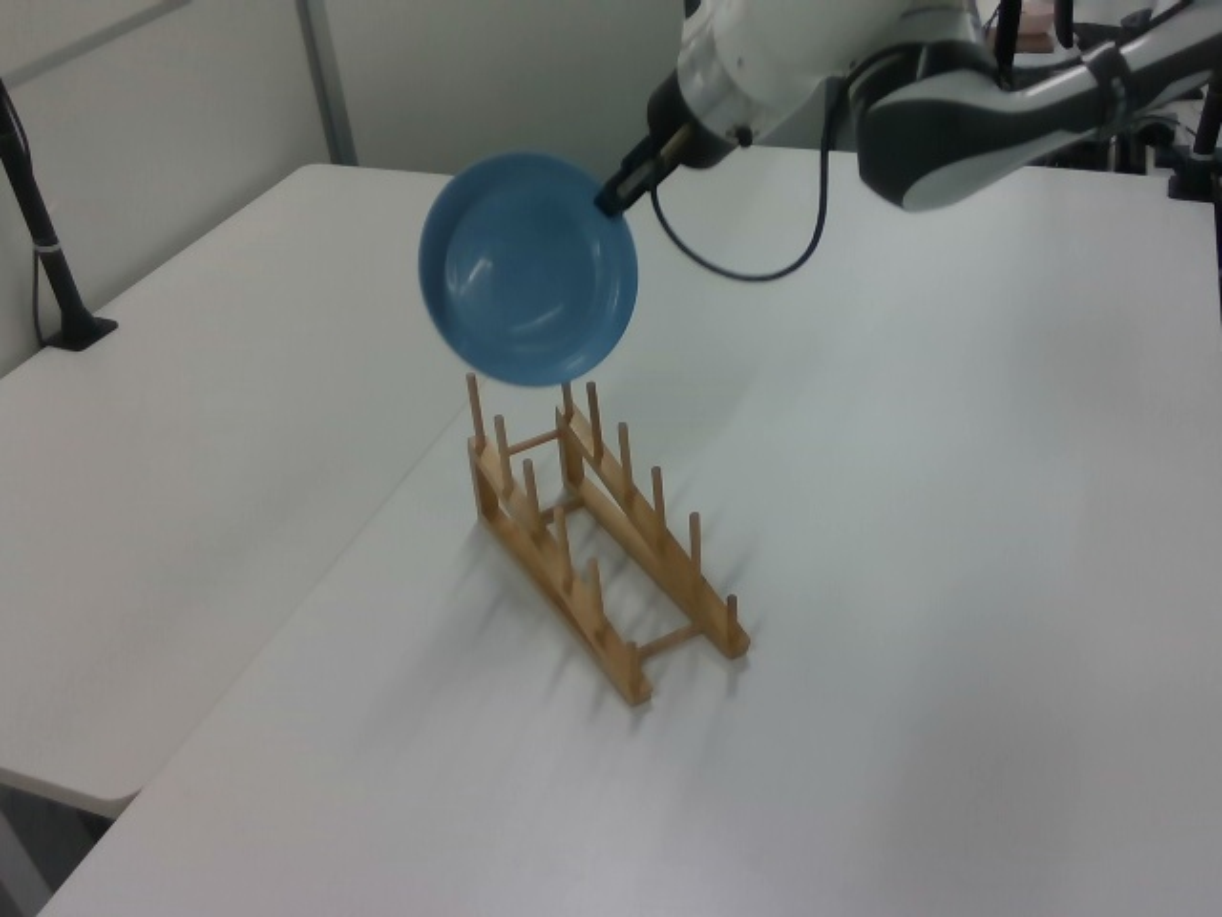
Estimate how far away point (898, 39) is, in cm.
77.3
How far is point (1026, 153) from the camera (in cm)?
77.7
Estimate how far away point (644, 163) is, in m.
0.901
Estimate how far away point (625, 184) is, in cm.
90.4
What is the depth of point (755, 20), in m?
0.760
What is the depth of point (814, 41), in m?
0.743
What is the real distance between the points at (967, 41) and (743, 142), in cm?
16.2
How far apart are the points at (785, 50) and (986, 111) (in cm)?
13.6
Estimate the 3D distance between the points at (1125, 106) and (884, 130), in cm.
15.5
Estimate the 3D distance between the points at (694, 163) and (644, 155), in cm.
4.0
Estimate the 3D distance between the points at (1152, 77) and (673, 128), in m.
0.323
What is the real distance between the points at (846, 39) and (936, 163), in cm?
9.9
